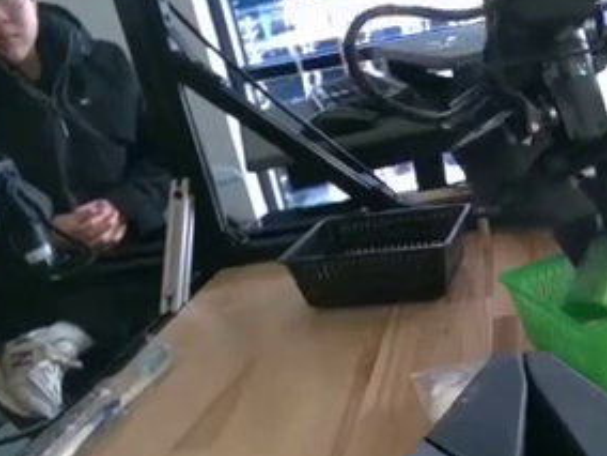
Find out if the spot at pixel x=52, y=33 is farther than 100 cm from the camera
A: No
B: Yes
B
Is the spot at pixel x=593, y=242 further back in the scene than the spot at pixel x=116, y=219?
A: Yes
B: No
B
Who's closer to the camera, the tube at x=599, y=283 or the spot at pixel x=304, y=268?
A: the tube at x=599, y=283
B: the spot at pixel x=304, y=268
A
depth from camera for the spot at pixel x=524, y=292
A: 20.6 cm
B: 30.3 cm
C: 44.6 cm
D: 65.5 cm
C
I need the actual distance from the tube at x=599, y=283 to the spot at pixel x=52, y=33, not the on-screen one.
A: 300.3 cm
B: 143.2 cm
B
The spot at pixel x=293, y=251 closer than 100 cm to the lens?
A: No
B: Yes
B
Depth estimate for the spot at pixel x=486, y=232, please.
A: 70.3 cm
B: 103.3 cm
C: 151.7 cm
A
